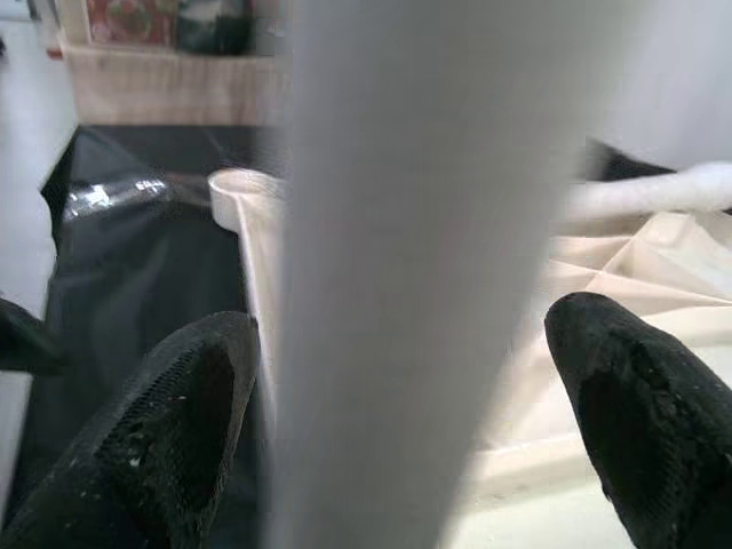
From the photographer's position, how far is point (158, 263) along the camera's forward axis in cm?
35.2

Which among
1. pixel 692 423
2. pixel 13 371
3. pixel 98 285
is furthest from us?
pixel 98 285

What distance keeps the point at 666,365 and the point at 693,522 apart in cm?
2.0

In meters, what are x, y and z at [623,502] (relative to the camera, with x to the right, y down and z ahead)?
(0.040, 0.036, 0.072)

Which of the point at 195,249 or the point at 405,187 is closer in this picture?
the point at 405,187

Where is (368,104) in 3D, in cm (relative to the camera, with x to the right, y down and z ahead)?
(0.0, -2.5, 6.9)

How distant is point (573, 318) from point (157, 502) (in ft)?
0.25

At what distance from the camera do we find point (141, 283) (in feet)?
1.08

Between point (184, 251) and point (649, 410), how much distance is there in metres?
0.36

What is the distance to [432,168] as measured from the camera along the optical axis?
2.79 inches

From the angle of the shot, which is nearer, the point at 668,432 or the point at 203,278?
the point at 668,432

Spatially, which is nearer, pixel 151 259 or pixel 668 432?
pixel 668 432

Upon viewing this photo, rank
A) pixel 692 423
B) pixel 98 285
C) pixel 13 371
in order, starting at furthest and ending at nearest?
pixel 98 285 → pixel 13 371 → pixel 692 423

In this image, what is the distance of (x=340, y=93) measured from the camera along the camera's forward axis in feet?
0.23

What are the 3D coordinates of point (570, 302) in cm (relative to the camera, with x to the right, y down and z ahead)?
(4.2, 0.7, 9.5)

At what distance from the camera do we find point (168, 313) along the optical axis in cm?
31.0

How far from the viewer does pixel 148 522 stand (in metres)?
0.06

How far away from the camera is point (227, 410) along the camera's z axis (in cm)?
8.2

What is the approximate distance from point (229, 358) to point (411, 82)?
56mm

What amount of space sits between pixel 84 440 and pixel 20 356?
0.629ft

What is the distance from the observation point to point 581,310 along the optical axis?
9.0cm

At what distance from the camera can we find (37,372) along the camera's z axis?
0.21 metres
